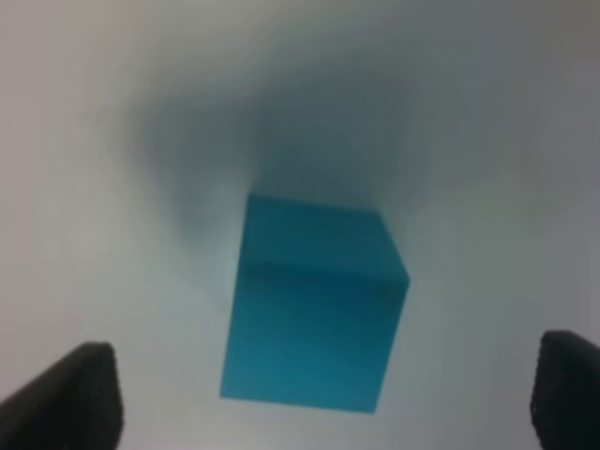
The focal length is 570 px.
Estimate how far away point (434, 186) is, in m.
0.17
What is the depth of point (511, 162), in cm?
16.7
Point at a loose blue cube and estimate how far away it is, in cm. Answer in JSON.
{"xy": [314, 303], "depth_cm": 13.0}
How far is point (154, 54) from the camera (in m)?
0.15
